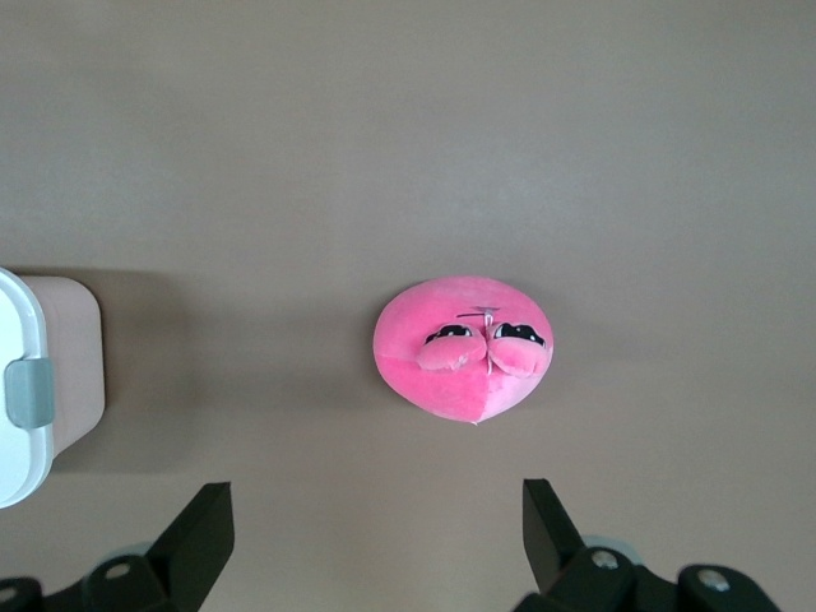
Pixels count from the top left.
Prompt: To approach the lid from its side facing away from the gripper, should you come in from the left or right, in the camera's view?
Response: Left.

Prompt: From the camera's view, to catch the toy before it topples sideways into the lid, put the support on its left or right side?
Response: Left.

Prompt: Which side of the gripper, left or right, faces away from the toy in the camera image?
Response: Left.

